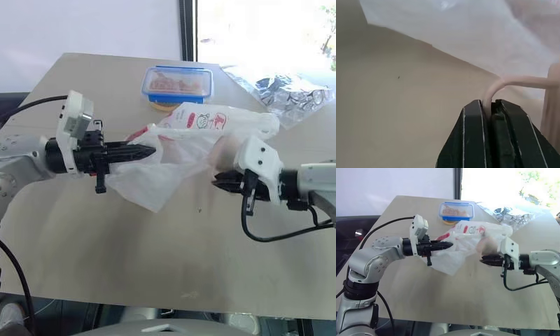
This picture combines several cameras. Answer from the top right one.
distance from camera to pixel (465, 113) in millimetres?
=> 77 mm.
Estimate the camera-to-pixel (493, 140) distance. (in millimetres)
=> 69 mm.
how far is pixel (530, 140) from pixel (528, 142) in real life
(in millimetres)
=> 1 mm.
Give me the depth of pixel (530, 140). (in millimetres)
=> 63 mm.
